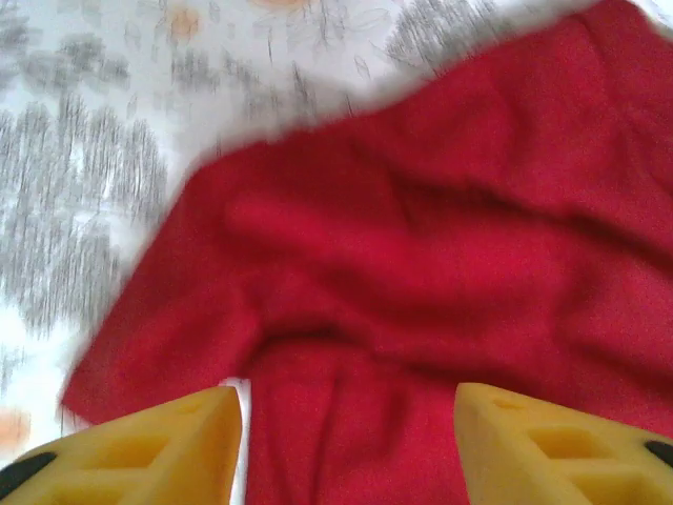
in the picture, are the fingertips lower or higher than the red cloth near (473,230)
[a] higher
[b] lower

b

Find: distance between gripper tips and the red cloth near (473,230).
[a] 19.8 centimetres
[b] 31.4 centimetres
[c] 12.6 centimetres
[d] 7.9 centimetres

c

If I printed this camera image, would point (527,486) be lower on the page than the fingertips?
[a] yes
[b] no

a

